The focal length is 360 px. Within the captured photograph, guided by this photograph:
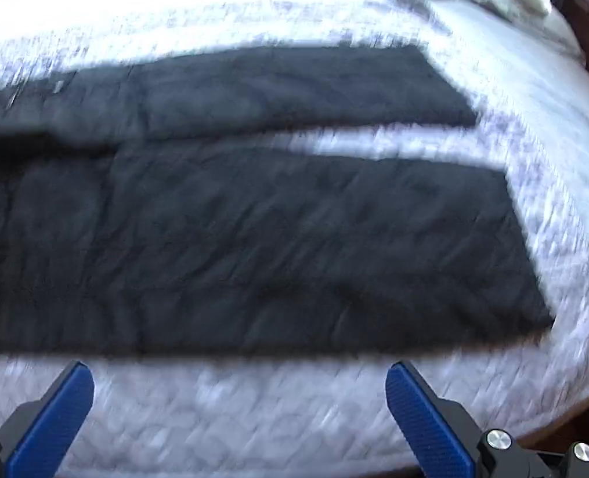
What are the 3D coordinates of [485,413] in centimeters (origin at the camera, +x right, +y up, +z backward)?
(18.4, -15.4, -26.7)

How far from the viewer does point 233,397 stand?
0.245 metres

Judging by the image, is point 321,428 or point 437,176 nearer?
point 321,428

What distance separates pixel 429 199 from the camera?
0.348m

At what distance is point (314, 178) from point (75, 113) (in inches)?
11.74

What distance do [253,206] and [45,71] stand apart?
50.3 cm

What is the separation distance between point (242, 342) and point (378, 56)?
18.15 inches

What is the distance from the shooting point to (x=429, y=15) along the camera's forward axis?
2.163 ft

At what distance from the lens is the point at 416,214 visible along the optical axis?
335 millimetres

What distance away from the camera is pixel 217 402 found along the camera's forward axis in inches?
9.51

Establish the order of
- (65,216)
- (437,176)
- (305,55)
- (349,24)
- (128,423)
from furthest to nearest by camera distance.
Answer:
(349,24) > (305,55) > (437,176) > (65,216) > (128,423)

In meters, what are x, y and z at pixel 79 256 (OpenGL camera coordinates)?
(-0.189, -0.012, -0.274)

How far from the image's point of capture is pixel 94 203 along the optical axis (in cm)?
30.3

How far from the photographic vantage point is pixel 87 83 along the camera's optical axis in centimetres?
40.8

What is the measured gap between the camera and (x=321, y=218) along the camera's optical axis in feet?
1.047

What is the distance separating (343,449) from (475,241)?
0.236m

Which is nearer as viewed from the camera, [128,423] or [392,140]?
[128,423]

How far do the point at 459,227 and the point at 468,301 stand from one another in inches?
3.06

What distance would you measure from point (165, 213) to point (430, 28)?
0.705m

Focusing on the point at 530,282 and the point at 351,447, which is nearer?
the point at 351,447

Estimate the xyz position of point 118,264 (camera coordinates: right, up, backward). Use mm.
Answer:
(-149, -20, -276)

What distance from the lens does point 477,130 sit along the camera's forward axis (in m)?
0.469

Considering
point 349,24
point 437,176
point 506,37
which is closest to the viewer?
point 437,176
